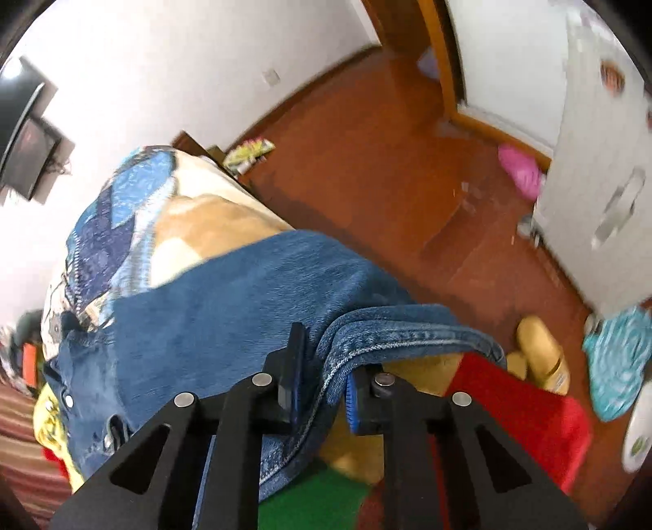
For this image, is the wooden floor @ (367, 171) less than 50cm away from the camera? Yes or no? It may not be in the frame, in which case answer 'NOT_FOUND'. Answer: No.
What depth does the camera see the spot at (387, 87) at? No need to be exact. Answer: Approximately 107cm.
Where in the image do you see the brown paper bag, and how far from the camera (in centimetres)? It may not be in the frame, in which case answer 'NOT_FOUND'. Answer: NOT_FOUND
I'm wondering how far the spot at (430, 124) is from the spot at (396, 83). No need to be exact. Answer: Approximately 48cm.
